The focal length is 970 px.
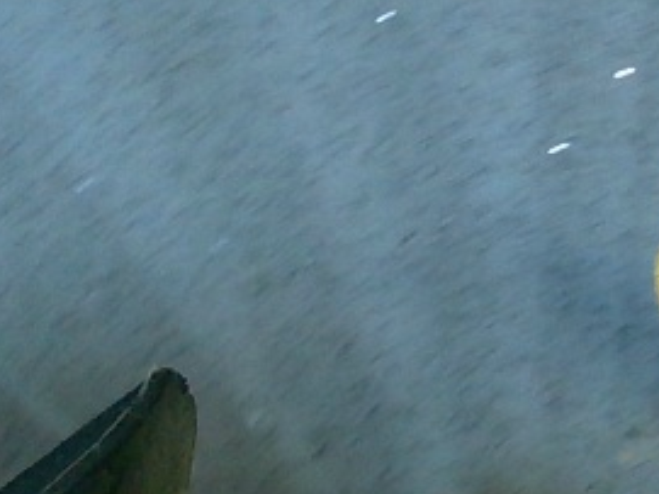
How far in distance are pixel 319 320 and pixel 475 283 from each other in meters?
0.049

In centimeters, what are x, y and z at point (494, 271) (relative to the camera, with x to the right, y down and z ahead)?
(5.1, 0.8, 29.8)

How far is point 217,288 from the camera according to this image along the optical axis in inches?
12.44

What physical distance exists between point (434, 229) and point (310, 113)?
6.9 cm

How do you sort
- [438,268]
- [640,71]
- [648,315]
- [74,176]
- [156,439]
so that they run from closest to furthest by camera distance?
[156,439], [648,315], [438,268], [640,71], [74,176]

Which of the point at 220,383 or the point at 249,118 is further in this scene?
the point at 249,118

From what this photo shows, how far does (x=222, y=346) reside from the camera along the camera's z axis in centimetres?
30.4

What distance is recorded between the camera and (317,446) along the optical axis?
0.923ft

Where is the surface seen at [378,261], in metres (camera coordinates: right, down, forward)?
(0.016, 0.004, 0.309)

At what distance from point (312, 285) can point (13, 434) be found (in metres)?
0.096

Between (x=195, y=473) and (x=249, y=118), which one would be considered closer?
(x=195, y=473)

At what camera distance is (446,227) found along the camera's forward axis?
1.020 ft

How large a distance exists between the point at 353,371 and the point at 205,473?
0.164 ft

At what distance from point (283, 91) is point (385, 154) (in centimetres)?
4.9

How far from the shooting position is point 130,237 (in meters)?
0.334

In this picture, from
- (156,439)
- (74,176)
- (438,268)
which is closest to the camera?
(156,439)

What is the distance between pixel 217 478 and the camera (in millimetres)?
282

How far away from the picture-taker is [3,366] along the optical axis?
0.317 meters

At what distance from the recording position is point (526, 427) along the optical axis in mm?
271

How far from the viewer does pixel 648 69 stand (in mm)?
328

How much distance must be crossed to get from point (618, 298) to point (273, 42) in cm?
16.6

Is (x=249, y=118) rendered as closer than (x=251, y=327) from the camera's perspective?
No

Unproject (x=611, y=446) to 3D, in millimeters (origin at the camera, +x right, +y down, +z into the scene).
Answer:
(78, 55, 262)
